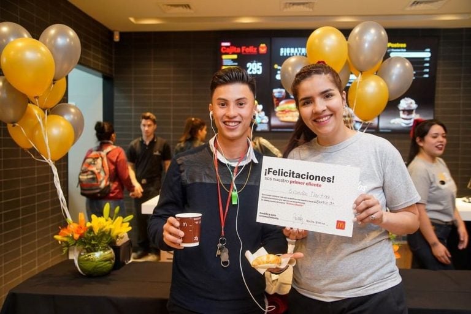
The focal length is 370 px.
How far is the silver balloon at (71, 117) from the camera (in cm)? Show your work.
Edges: (55, 105), (80, 136)
Real span ≈ 27.6 cm
Span in the image = √((80 − 55)² + (136 − 105)²) = 40 px
Depth = focal length × real span ÷ span in the image = 370 × 27.6 ÷ 40 = 255.3 cm
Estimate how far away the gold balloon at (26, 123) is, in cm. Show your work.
Edges: (13, 140), (43, 111)
Real span ≈ 26.7 cm
Span in the image = √((43 − 13)² + (140 − 111)²) = 42 px
Depth = focal length × real span ÷ span in the image = 370 × 26.7 ÷ 42 = 235.2 cm
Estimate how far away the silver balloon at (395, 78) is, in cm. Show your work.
Edges: (388, 57), (405, 93)
Real span ≈ 27.9 cm
Span in the image = √((405 − 388)² + (93 − 57)²) = 40 px
Depth = focal length × real span ÷ span in the image = 370 × 27.9 ÷ 40 = 258.1 cm
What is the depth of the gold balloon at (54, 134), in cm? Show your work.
Edges: (53, 114), (53, 161)
Real span ≈ 29.5 cm
Span in the image = 161 − 114 = 47 px
Depth = focal length × real span ÷ span in the image = 370 × 29.5 ÷ 47 = 232.2 cm
